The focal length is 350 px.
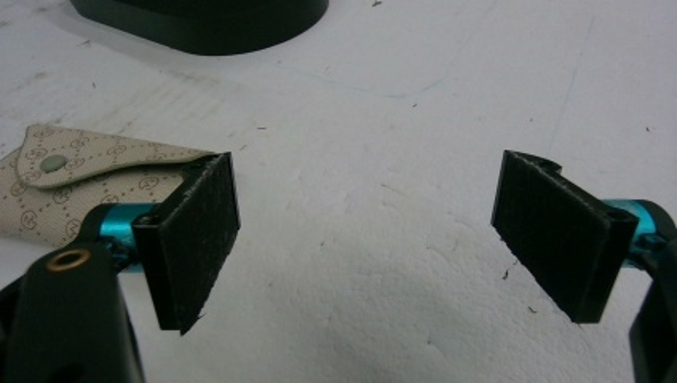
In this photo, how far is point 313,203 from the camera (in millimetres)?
167

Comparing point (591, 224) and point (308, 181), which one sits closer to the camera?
point (591, 224)

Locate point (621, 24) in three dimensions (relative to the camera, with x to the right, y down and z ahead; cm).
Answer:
(19.8, -11.6, 24.0)

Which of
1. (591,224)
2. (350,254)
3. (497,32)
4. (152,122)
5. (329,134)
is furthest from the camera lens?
(497,32)

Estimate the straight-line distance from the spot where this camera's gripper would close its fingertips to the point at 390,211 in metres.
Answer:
0.05

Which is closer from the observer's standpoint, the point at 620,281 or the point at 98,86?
the point at 620,281

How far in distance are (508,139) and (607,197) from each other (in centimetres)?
5.1

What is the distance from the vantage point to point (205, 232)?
3.35 inches

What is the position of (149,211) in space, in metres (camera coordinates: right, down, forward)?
(-0.042, 0.004, 0.076)

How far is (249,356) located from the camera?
125 mm

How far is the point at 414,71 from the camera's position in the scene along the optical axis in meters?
0.23

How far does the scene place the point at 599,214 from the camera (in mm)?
69

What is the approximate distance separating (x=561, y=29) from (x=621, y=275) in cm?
19.4

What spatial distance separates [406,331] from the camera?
0.414 feet

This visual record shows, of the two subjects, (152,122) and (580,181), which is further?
(152,122)

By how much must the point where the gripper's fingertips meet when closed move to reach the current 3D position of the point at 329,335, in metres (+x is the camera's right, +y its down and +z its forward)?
(-0.012, 0.047, 0.015)

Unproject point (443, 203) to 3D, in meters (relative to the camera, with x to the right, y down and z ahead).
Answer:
(0.048, 0.006, 0.160)

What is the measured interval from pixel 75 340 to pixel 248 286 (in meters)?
0.10

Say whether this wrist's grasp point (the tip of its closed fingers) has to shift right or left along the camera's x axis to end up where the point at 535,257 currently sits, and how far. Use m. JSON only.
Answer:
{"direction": "right", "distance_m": 0.042}

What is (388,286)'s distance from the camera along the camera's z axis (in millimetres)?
138

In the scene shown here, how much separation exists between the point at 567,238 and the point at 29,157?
213 mm

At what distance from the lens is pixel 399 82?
22.2 cm

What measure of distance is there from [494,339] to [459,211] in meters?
0.06

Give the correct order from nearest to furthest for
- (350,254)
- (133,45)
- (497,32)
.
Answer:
(350,254) < (497,32) < (133,45)

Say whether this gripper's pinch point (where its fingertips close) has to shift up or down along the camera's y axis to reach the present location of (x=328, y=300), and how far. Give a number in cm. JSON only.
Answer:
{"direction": "down", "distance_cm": 3.7}

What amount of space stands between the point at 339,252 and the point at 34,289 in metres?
0.11

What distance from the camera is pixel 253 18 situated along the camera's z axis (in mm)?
246
